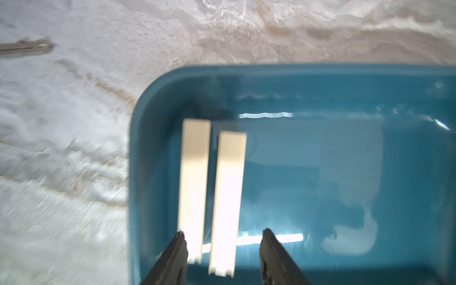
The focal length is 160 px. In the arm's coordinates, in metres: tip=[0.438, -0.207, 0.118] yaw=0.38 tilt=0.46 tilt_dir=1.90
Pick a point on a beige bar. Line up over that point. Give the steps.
Beige bar: pixel (231, 140)
Spot straight below the gripper: (223, 199)
Gap right in the image ≈ 0.008 m
Gap up in the image ≈ 0.055 m
Image right, in the arm's axes = (cos(yaw), sin(yaw)) = (cos(0.38), sin(0.38)) = (0.929, 0.371)
Image up, in the arm's axes = (-sin(yaw), cos(yaw)) = (-0.371, 0.929)
Move = gap right × image right + gap up × image up = 0.008 × (0.929, 0.371) + 0.055 × (-0.371, 0.929) = (-0.013, 0.054) m
Goal = tip + move = (0.438, -0.207) + (-0.013, 0.054) = (0.425, -0.153) m
Distance to move = √((-0.013)² + 0.054²) = 0.056 m
Lined up already (within 0.02 m)? 0.056 ≥ 0.02, so no
